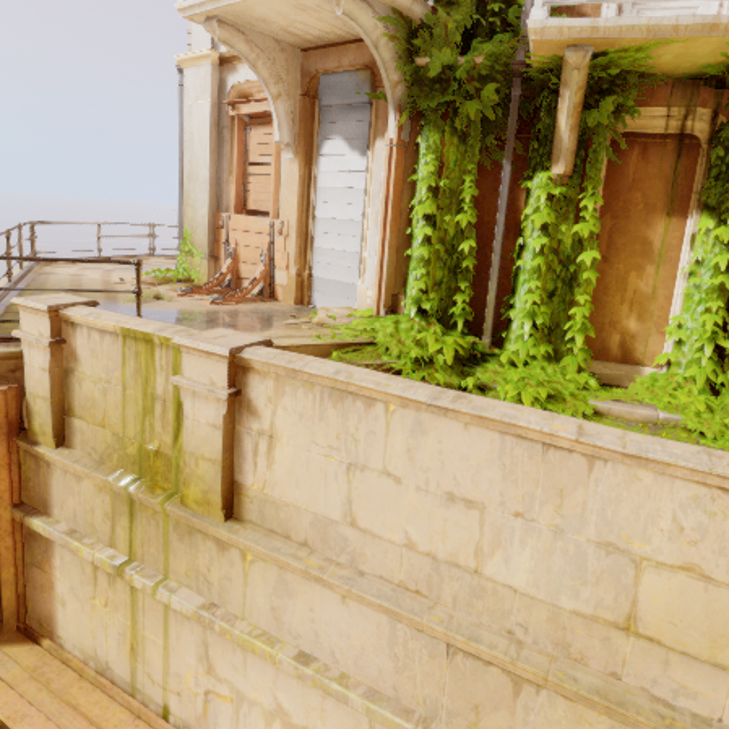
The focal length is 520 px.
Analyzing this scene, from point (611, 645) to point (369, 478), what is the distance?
1.83 metres

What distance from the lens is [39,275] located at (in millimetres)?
11222

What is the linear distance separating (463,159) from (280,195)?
12.7ft

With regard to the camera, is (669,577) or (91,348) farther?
(91,348)

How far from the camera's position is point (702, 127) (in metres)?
6.48

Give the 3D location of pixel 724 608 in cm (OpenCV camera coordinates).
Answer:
(199, 133, 291)

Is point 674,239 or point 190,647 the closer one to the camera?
point 190,647

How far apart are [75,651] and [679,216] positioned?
928cm

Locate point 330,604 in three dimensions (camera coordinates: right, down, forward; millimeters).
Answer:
(-252, 1829, 4218)

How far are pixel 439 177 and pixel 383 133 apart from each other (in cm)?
130

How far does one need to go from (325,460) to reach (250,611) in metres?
1.62

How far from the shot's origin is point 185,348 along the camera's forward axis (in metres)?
4.44

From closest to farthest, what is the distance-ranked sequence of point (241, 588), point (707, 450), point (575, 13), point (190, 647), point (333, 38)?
1. point (707, 450)
2. point (241, 588)
3. point (190, 647)
4. point (575, 13)
5. point (333, 38)

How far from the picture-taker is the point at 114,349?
5.13 meters

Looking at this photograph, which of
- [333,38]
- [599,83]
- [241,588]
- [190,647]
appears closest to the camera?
[241,588]

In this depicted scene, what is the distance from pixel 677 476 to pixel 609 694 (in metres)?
1.42

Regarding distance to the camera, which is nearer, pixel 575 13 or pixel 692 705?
pixel 692 705

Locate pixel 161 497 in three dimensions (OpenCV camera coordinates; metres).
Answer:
(-1.85, 1.19, 5.00)

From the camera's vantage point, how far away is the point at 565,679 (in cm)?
334

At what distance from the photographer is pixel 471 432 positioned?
3.44 metres

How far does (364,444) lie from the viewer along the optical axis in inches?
153

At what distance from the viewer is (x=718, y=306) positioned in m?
6.69

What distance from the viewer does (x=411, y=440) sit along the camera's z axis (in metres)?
3.68
